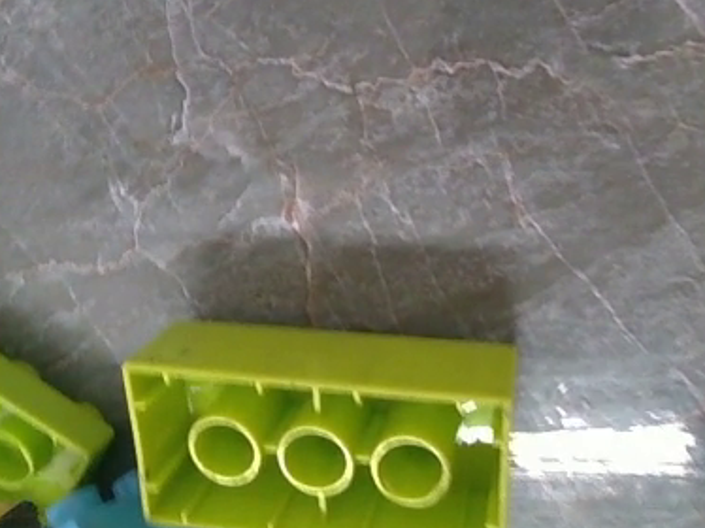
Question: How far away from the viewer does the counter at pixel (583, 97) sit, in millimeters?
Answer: 114mm

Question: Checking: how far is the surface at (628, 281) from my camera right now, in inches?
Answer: 4.8in

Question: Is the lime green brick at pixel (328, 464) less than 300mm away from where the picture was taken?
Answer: yes

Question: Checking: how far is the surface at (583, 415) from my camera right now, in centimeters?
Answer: 13.1cm

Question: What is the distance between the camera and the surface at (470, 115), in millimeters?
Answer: 119mm

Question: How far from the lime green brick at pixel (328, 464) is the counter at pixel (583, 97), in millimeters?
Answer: 74mm

